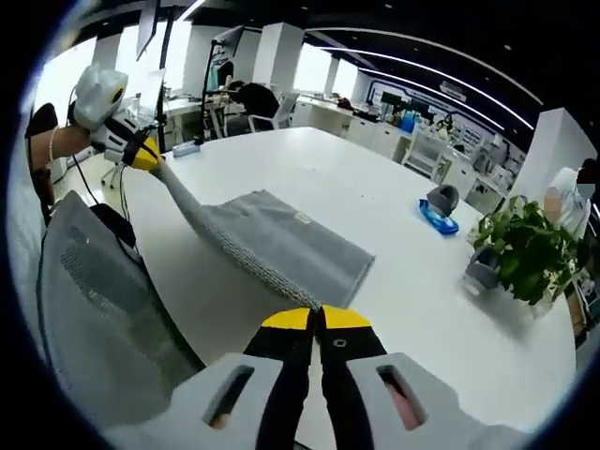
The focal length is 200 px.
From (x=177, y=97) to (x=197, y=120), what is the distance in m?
0.877

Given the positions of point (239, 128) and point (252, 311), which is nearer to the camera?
point (252, 311)

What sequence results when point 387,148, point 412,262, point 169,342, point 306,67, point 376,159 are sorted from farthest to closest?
point 306,67 → point 387,148 → point 376,159 → point 412,262 → point 169,342

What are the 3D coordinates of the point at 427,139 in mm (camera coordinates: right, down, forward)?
(1628, -1108, 2236)

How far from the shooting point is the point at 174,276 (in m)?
0.273

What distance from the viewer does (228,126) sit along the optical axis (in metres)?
2.146

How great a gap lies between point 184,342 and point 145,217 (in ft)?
1.052

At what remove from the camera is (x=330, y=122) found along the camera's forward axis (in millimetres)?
3396

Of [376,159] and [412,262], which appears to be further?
[376,159]

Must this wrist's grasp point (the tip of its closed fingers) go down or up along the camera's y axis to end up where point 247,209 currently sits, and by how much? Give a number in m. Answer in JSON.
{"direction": "up", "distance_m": 0.078}

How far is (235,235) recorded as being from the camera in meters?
0.376

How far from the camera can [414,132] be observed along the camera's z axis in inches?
110.01

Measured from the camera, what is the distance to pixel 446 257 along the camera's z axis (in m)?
0.457

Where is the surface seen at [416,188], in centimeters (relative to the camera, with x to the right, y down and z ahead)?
(48.0, -13.7, 79.8)

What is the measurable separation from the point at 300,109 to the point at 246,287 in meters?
3.531

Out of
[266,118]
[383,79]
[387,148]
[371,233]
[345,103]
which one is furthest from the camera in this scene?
[383,79]

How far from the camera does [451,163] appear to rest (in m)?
2.089

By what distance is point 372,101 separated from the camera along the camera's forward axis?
602.9 centimetres

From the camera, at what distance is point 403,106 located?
15.591ft

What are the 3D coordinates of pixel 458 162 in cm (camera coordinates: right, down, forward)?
(200.0, -76.3, 204.1)

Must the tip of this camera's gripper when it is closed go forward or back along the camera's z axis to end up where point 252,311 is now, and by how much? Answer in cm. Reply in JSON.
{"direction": "forward", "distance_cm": 13.9}

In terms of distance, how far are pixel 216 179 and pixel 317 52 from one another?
6.197 meters

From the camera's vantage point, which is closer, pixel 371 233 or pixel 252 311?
pixel 252 311

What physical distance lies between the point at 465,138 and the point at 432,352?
6.767 meters

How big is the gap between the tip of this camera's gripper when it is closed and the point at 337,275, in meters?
0.232

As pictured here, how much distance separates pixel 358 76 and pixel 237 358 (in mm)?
7654

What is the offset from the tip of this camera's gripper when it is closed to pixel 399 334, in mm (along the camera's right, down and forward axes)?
(141, 140, 143)
